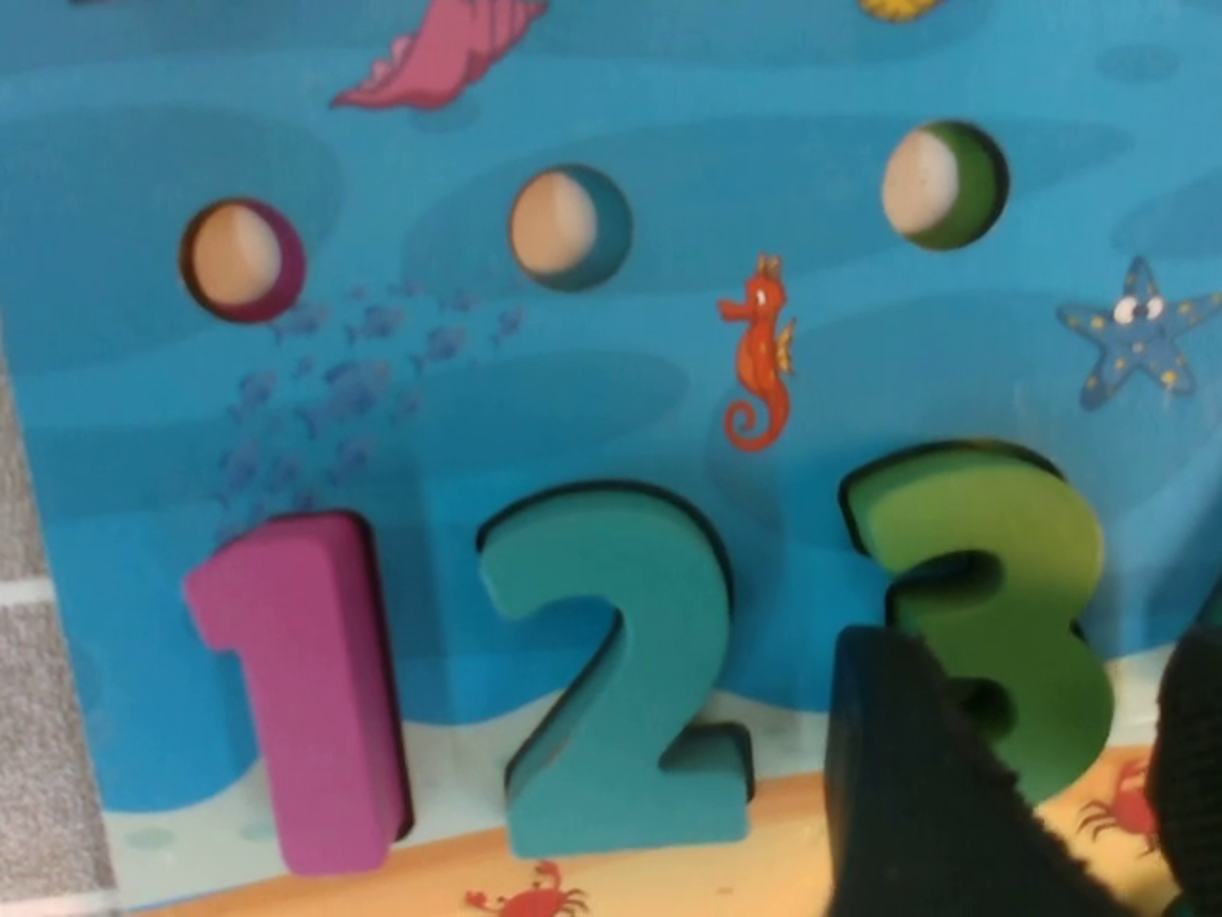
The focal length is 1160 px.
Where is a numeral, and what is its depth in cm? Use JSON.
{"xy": [613, 774], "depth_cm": 12.3}
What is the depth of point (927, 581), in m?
0.125
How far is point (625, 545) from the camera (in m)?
0.117
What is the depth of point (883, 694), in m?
0.097
